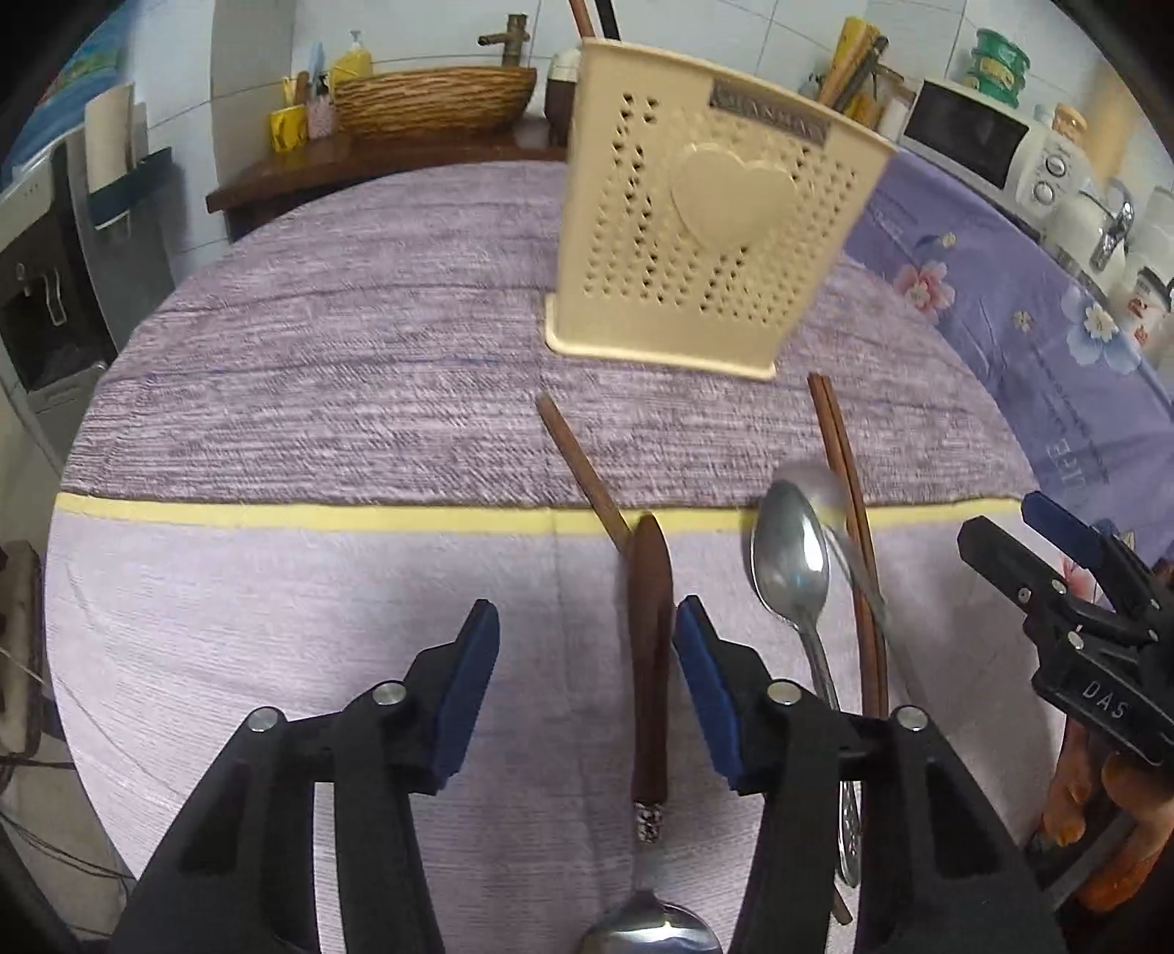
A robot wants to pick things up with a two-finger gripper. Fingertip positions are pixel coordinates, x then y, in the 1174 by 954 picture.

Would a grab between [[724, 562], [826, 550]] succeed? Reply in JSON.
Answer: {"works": true}

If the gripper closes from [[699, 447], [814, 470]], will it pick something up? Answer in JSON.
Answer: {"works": false, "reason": "misses"}

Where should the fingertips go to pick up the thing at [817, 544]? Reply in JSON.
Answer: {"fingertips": [[718, 561], [831, 550]]}

